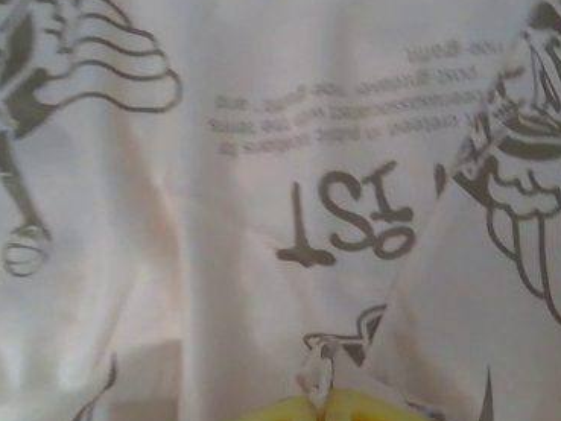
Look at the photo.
Could you check if point column 269, row 114 is closer to the camera than 10 centimetres?
Answer: No
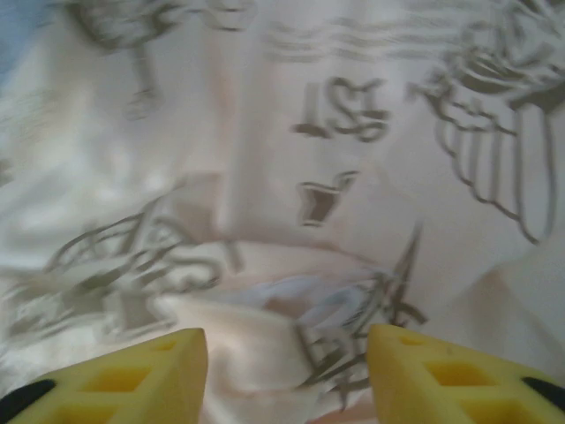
Could you check if point column 64, row 162 is closer to the camera than 9.5 centimetres?
Answer: No
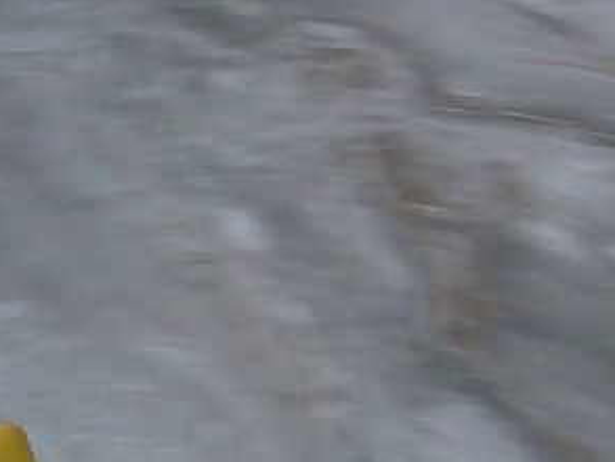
Could you check if point column 567, row 28 is closer to the camera than 100 centimetres?
Answer: Yes
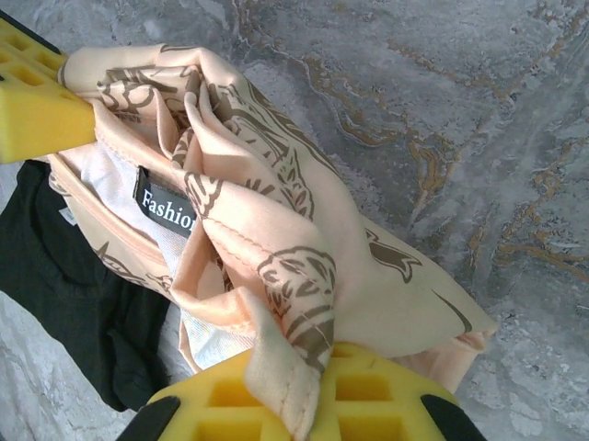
Could you check if point column 114, row 252 is closer to the camera than 9 centimetres?
Answer: No
